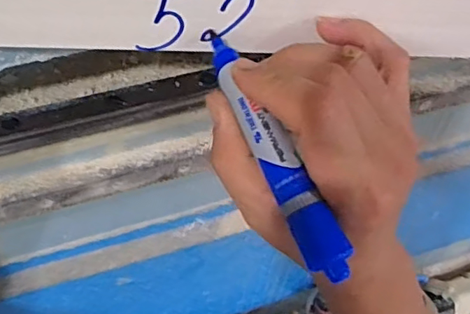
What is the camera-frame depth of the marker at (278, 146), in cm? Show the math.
Edges: (212, 30), (338, 283)
True span across the line of sight ≈ 12.7 cm
Span in the image = sqrt((338 - 212)^2 + (283 - 30)^2) = 283 px
Focal length ≈ 540 px
Distance from the camera = focal length * true span / span in the image = 540 * 12.7 / 283 = 24.2 cm
